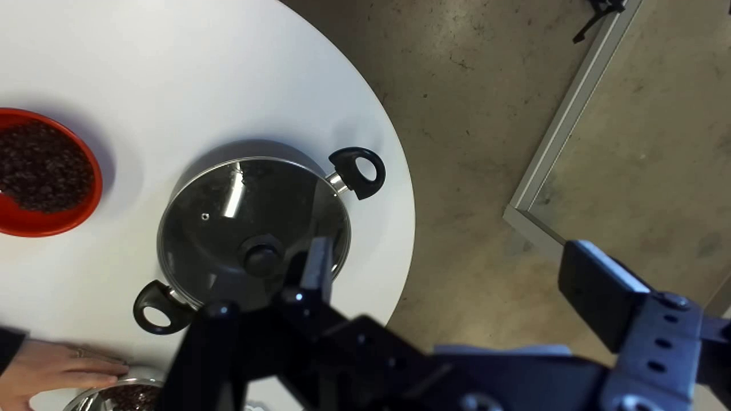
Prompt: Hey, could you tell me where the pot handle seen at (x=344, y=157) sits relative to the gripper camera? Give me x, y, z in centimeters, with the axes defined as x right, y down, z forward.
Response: [-2.7, -6.1, 53.4]

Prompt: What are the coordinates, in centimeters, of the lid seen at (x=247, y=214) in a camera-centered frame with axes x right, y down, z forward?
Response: [-14.7, 1.2, 52.3]

